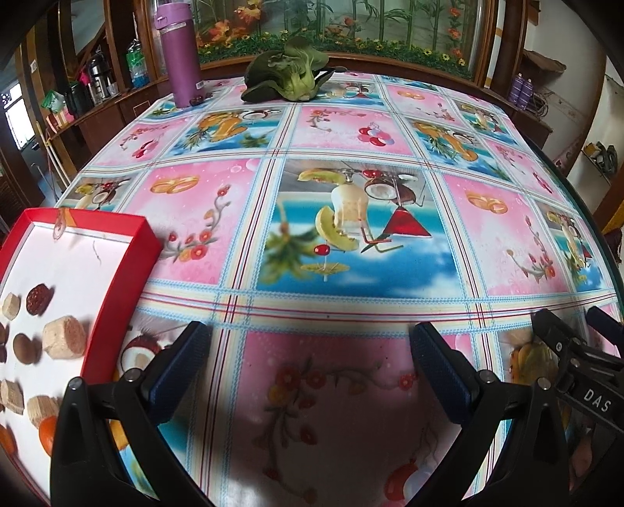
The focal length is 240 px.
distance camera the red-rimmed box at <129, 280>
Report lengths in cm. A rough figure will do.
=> Somewhere near 11 cm.
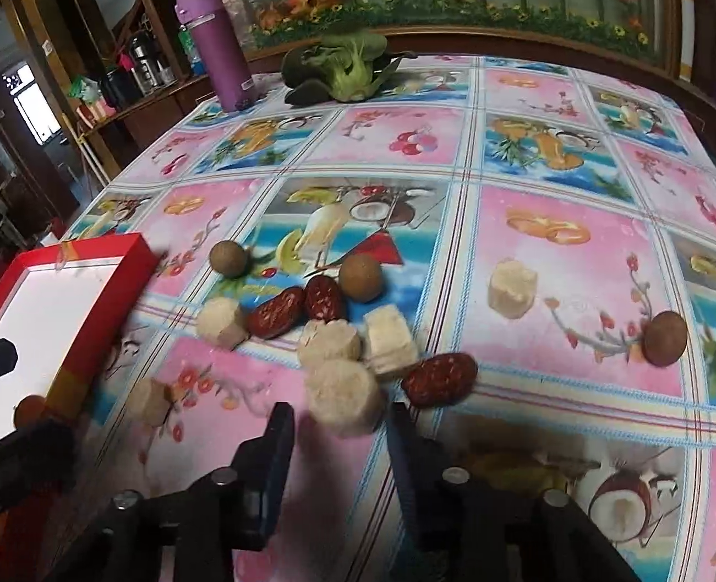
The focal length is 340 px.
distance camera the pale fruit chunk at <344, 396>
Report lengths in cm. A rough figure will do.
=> Somewhere near 11 cm.
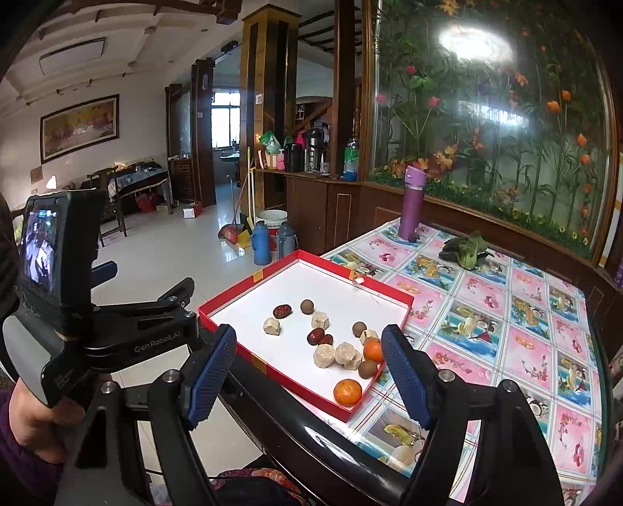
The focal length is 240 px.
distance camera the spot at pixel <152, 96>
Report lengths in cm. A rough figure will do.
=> Somewhere near 308 cm.
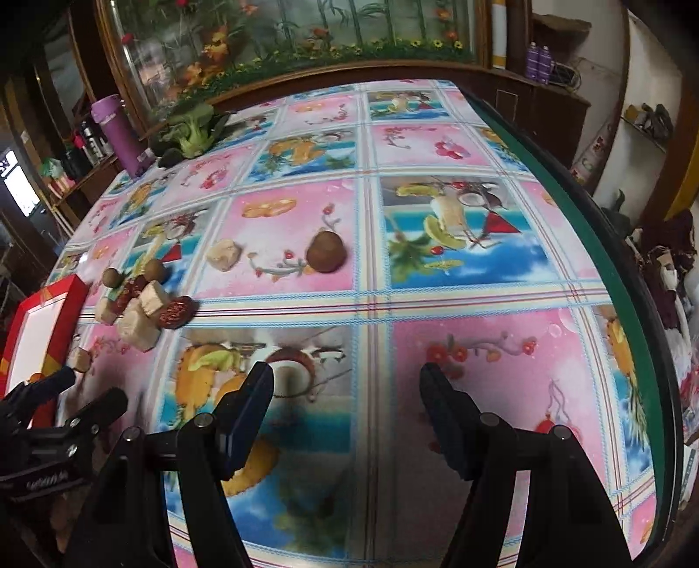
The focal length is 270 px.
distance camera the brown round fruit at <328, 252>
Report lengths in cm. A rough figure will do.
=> Somewhere near 16 cm.
